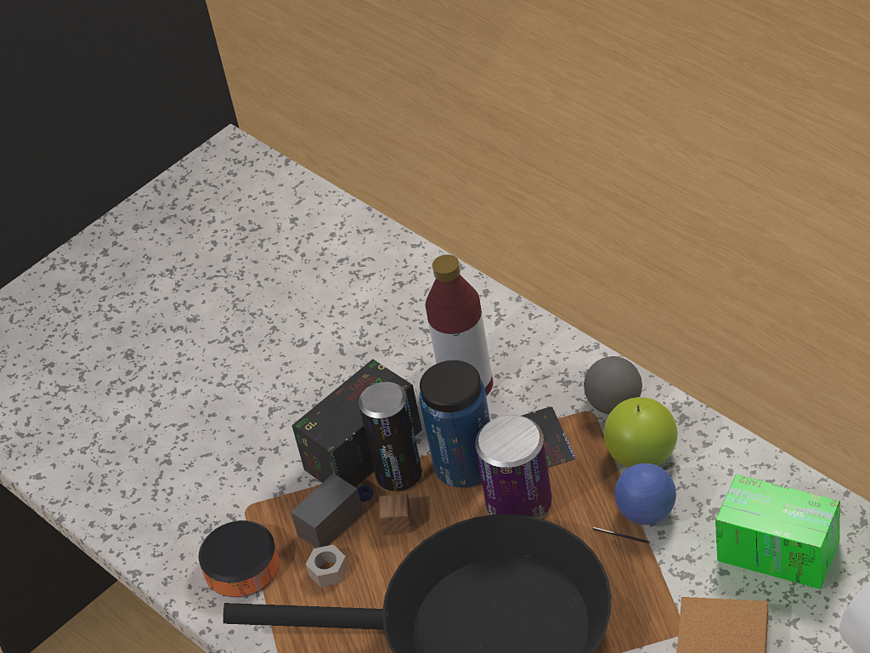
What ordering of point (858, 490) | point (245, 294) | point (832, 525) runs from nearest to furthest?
point (832, 525) < point (245, 294) < point (858, 490)

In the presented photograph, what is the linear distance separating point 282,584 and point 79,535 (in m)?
0.258

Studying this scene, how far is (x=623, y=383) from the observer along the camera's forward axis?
228.0cm

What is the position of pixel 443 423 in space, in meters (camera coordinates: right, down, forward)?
(0.009, 0.105, 2.196)

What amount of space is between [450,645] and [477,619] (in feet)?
0.138

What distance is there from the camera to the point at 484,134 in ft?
12.007

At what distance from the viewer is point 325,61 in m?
3.869

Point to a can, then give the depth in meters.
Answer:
(390, 436), 2.216 meters

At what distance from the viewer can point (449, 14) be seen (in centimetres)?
392.0

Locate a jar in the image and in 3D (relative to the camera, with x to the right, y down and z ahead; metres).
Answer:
(454, 420), at (0.021, 0.102, 2.191)

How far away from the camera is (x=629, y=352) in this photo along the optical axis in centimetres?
324.3

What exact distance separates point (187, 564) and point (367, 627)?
0.253 m

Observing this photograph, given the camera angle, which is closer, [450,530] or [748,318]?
[450,530]

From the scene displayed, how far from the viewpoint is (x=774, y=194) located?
3452mm

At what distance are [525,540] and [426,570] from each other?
112 mm

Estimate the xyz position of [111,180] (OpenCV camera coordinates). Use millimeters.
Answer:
(-427, -192, 2669)

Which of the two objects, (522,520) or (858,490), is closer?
(522,520)

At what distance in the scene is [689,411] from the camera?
2.314 metres

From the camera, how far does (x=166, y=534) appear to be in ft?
7.514
